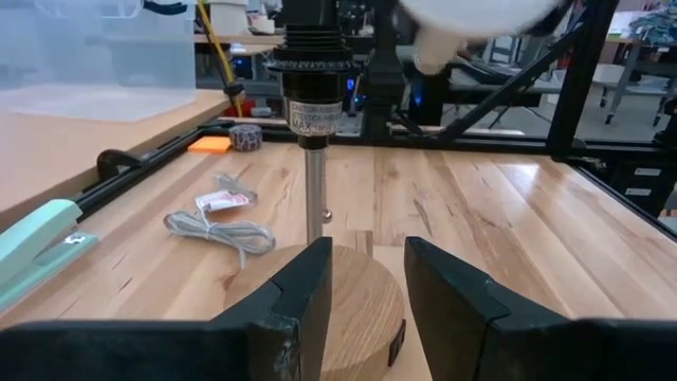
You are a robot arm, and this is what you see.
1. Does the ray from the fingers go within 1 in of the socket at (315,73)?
no
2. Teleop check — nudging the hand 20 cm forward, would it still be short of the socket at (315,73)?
no
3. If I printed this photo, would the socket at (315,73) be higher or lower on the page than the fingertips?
higher
